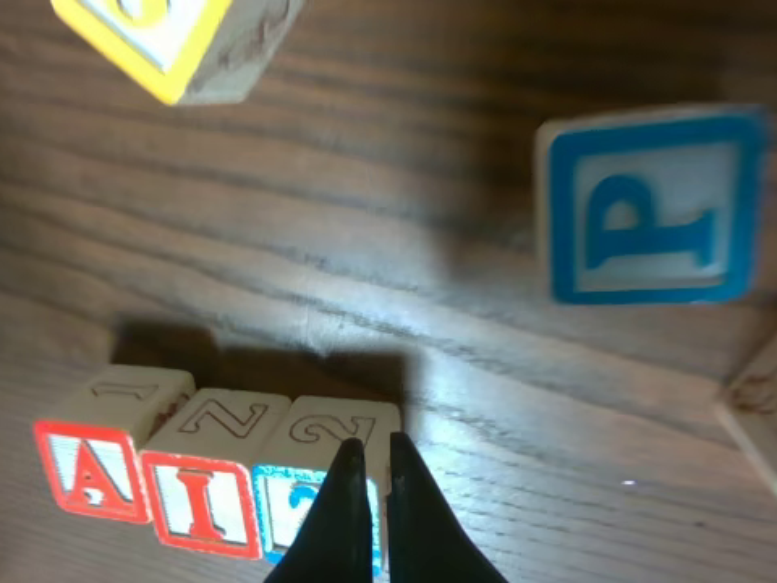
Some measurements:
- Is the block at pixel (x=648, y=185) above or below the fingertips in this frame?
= above
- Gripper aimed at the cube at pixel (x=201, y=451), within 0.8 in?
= no
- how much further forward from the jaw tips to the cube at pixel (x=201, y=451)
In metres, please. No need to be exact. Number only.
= 0.03
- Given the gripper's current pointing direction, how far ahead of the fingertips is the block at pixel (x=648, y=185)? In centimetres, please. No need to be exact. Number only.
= 1
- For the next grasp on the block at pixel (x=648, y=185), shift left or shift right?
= right
